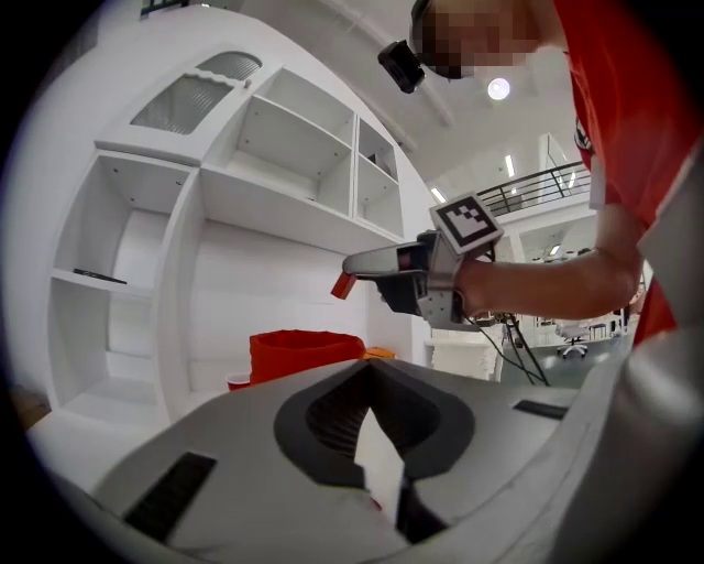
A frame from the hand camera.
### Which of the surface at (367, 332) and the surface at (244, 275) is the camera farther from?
The surface at (367, 332).

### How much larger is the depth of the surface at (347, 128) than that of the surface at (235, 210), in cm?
20.0 cm.

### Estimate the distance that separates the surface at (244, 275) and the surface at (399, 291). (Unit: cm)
47.9 cm.

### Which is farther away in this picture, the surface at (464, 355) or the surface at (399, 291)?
The surface at (464, 355).

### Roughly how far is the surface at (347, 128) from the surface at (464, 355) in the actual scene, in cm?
138.4 cm.

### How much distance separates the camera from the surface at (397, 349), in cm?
61.9 cm.

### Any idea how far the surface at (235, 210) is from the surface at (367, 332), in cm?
67.7 cm.

